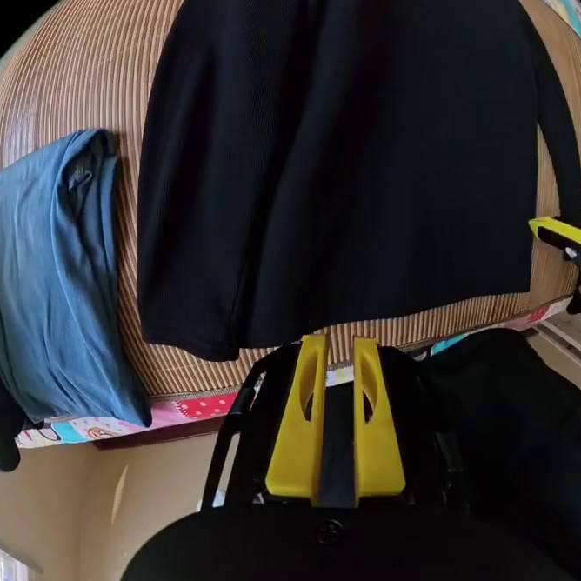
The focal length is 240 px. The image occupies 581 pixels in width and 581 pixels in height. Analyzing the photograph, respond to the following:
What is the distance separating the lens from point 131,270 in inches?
11.20

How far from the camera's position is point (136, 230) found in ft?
0.87

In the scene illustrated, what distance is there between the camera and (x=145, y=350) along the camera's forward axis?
32.4 centimetres

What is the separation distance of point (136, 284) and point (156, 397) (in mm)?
187

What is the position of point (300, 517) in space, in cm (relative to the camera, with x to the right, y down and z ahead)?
(0.0, 5.1, 4.0)

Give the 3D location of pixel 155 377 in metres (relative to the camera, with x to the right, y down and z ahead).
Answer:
(-0.217, 0.123, 0.341)

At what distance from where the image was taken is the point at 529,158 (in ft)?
0.74

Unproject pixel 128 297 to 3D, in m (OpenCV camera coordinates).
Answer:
(-0.218, 0.000, 0.297)

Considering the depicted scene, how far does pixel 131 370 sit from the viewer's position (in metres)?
0.32

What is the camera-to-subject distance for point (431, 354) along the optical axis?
36.0 centimetres

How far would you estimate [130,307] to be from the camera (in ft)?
0.99

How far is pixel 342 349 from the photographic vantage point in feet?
1.02

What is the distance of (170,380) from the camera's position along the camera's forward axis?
1.127 feet
